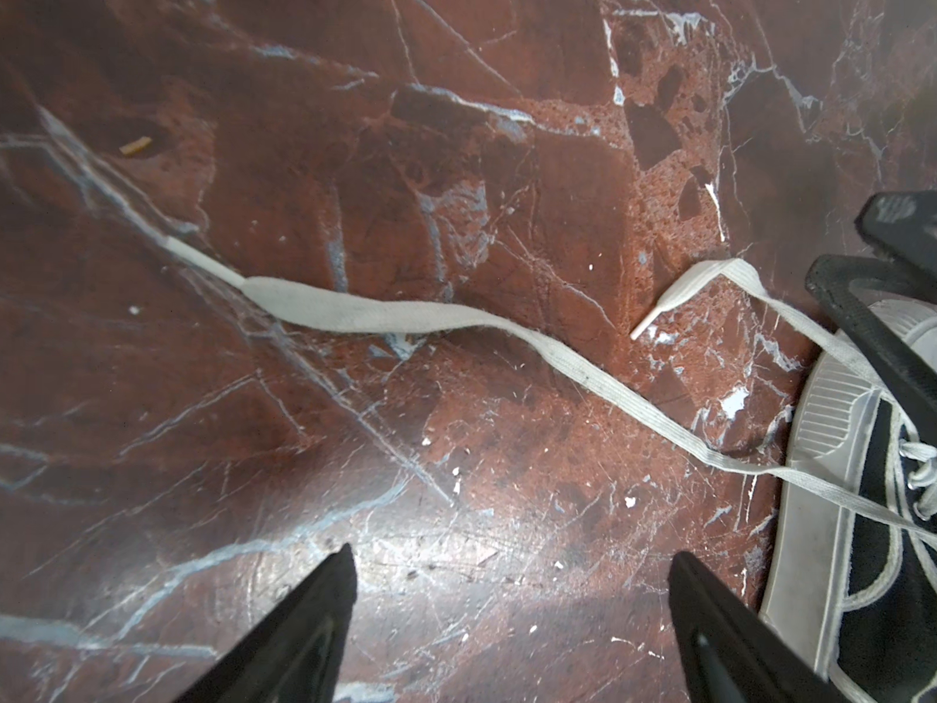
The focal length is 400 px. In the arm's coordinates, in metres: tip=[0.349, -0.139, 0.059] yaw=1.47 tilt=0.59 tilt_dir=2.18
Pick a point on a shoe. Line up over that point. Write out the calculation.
Shoe: at (869, 606)
Where the gripper would land: (440, 492)
Offset right in the picture ~ 0.194 m
Offset up in the picture ~ -0.074 m
Picture right, in the arm's axes = (cos(yaw), sin(yaw)) = (cos(1.47), sin(1.47)) = (0.101, 0.995)
Picture up, in the arm's axes = (-sin(yaw), cos(yaw)) = (-0.995, 0.101)
Move = offset right * picture right + offset up * picture up = 0.194 * (0.101, 0.995) + (-0.074) * (-0.995, 0.101) = (0.093, 0.186) m
New position = tip + move = (0.349, -0.139) + (0.093, 0.186) = (0.442, 0.047) m
Length of the move = sqrt(0.093**2 + 0.186**2) = 0.208 m
Already lined up (within 0.02 m)? 0.208 >= 0.02, so no
